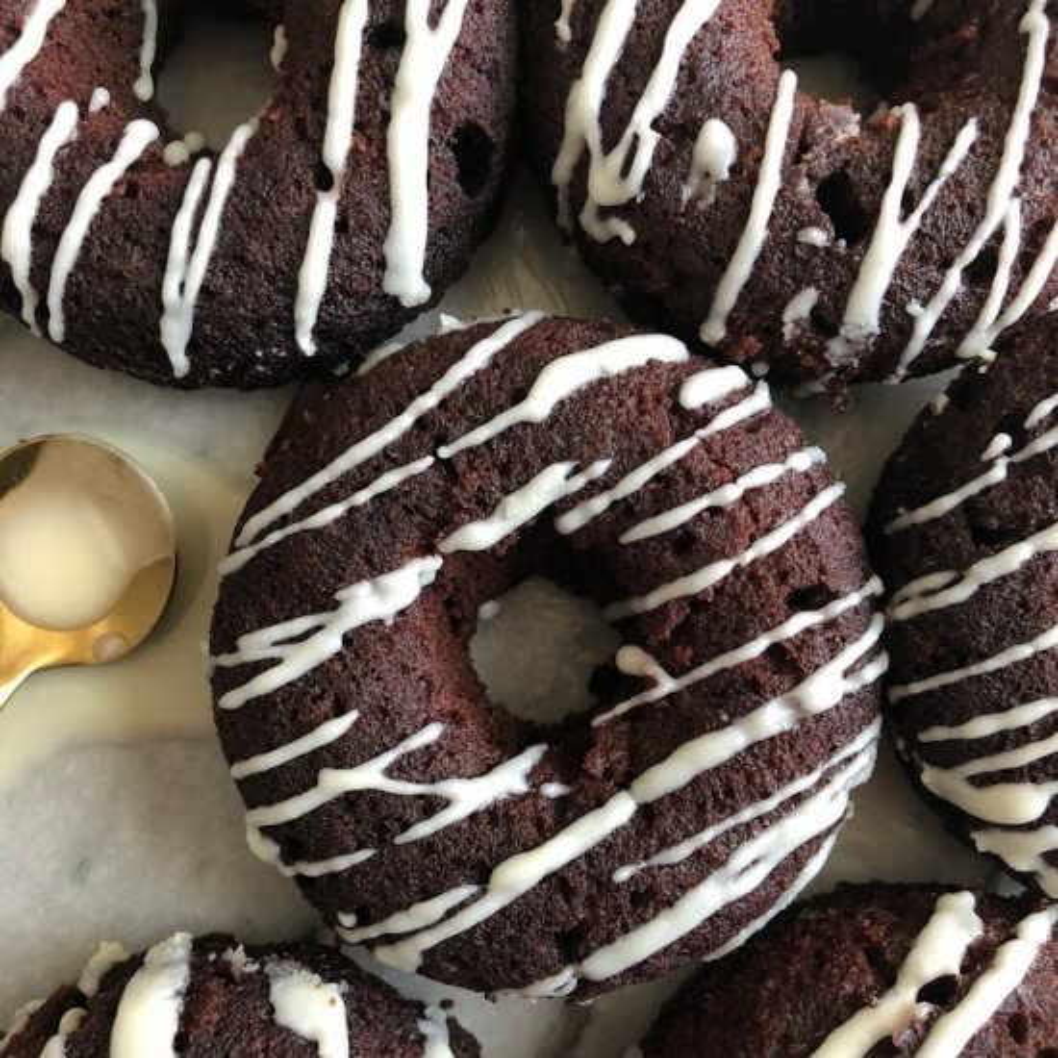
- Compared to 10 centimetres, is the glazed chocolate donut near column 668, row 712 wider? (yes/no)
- no
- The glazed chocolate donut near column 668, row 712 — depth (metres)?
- Roughly 0.242 metres.
